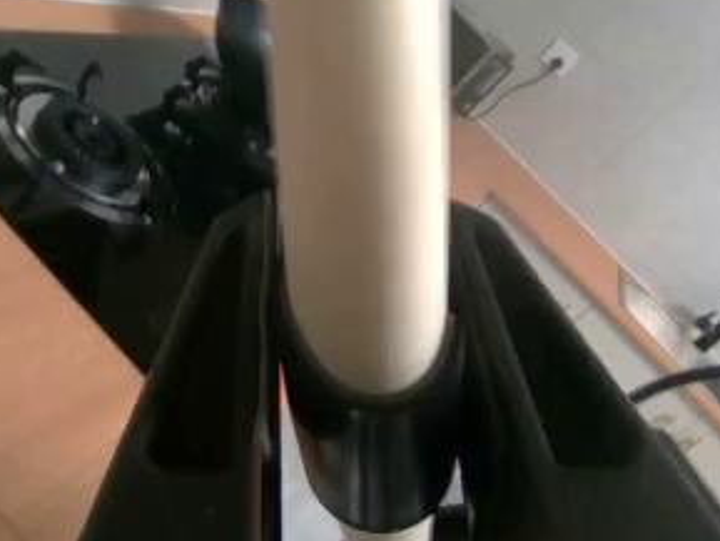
(1) What's farther from the viewpoint: point x=586, y=11 or point x=56, y=143? Format: JSON
Solution: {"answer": "point x=586, y=11"}
(2) Point to a black gas hob, then give the depth in m. Format: JSON
Solution: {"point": [63, 143], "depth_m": 0.66}
(3) Report the point-to-point distance between point x=178, y=130 and point x=160, y=88. Use m. Format: JSON
Solution: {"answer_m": 0.08}
